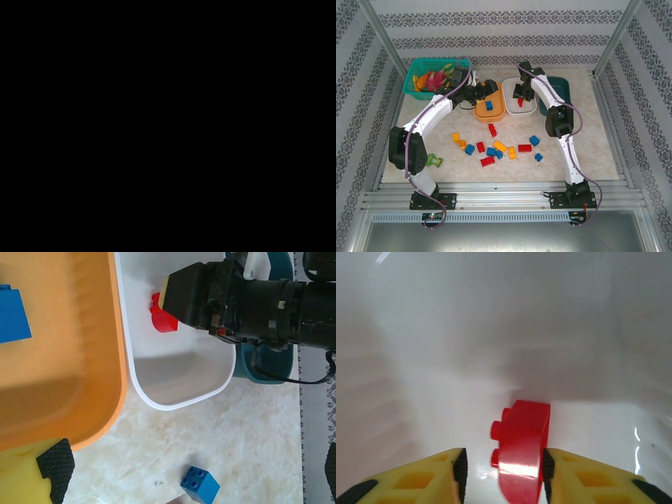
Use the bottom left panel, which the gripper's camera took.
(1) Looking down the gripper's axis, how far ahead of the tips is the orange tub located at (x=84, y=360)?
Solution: 16.6 cm.
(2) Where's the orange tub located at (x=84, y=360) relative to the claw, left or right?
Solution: Left.
